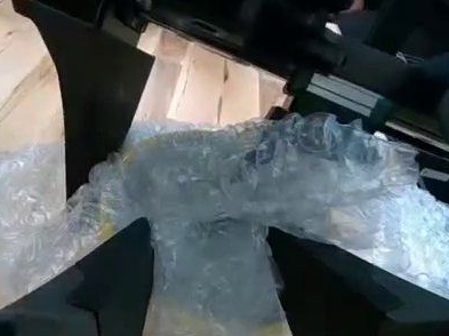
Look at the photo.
<question>What's the planar correction from the current tool axis to the bunched wrap at column 206, row 238 in m? Number only. Use signs: + is right and up.</question>
<answer>(-0.003, +0.004)</answer>
